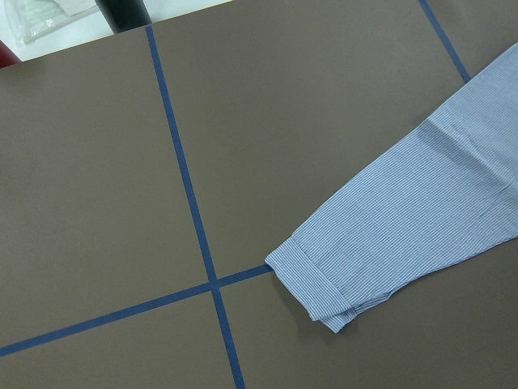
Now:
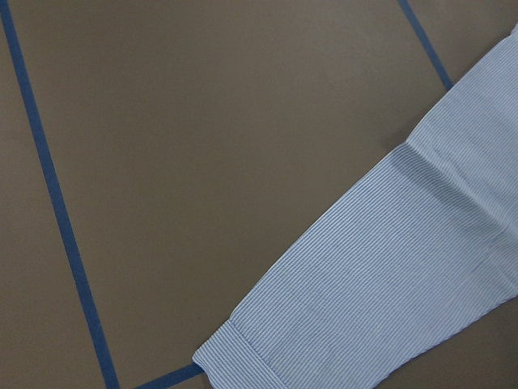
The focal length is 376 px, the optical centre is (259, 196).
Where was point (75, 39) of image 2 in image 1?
[195, 52]
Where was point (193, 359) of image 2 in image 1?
[265, 260]
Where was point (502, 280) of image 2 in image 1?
[505, 224]
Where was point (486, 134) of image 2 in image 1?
[497, 115]
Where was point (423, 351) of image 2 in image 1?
[436, 269]
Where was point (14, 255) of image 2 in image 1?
[153, 187]
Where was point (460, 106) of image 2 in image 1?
[476, 95]
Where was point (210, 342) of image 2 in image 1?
[278, 249]
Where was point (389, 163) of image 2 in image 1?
[415, 135]
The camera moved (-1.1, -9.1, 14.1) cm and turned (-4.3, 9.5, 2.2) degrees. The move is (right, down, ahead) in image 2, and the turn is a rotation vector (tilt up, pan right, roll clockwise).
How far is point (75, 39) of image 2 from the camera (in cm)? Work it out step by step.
Same point in image 1: (195, 52)
Lens distortion: small
With the camera's turn undone = (195, 52) rotated by (4.3, -9.5, -2.2) degrees = (118, 15)
Shift in x = 118 - 75 = 43 px
Pixels from centre = 118 - 259 = -141 px
Depth = (focal length * move right - pixels from centre * move ahead) / shift = (376 * (-1.1) - (-141) * 14.1) / 43 = (-413.6 - (-1988.1)) / 43 = 1574.5 / 43 = 36.6 cm
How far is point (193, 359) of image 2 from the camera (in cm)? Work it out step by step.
Same point in image 1: (265, 260)
Lens distortion: small
With the camera's turn undone = (265, 260) rotated by (4.3, -9.5, -2.2) degrees = (204, 233)
Shift in y = 233 - 359 = -126 px
Pixels from centre = 233 - 196 = 37 px
Depth = (focal length * move down - pixels from centre * move ahead) / shift = (376 * (-9.1) - 37 * 14.1) / (-126) = (-3421.6 - 521.7) / (-126) = -3943.3 / (-126) = 31.3 cm
